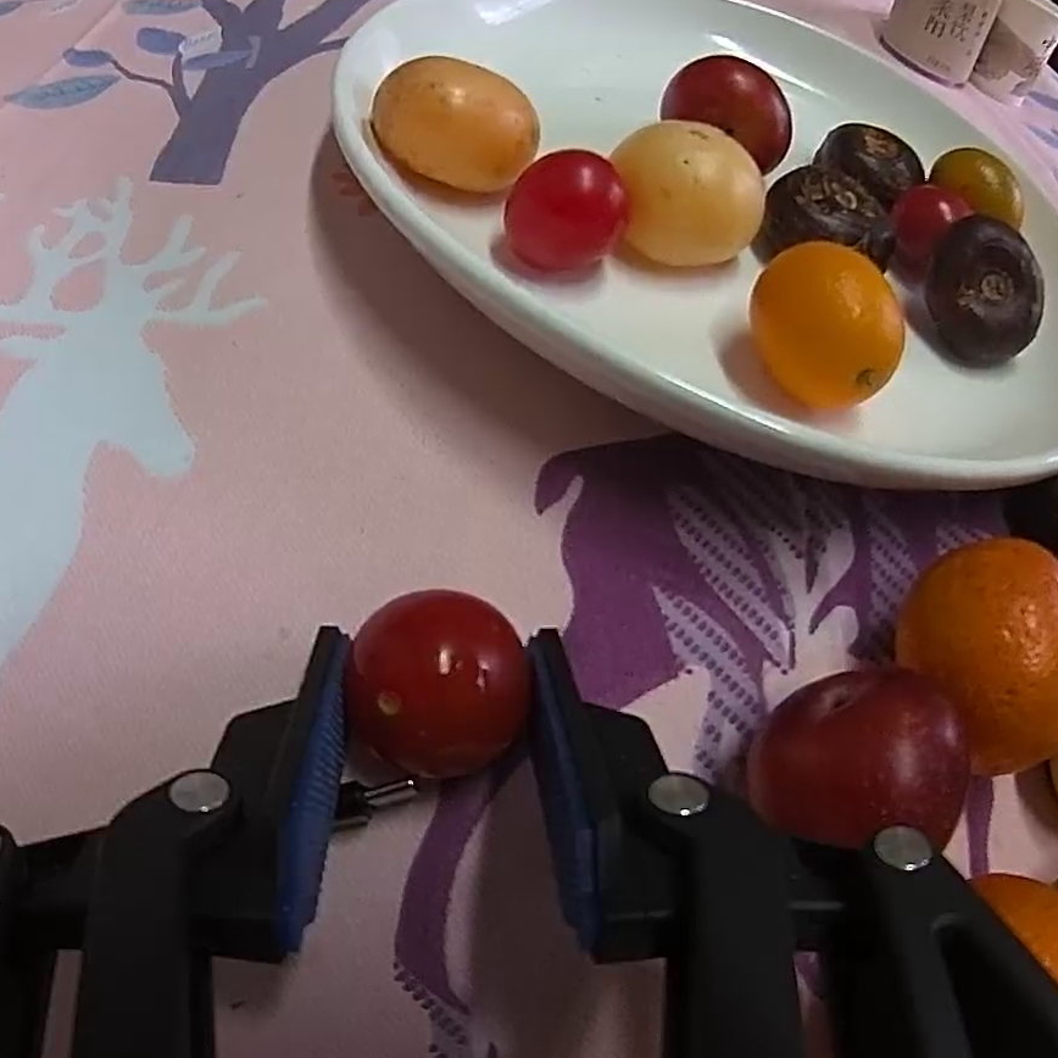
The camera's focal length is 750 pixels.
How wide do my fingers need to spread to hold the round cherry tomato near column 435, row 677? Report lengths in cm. 2.7 cm
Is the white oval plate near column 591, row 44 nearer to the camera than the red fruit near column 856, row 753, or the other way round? The red fruit
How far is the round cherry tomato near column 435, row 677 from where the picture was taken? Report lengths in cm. 10.4 cm
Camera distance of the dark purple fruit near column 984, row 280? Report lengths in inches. 6.3 in
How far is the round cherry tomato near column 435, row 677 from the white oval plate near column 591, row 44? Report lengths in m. 0.250 m
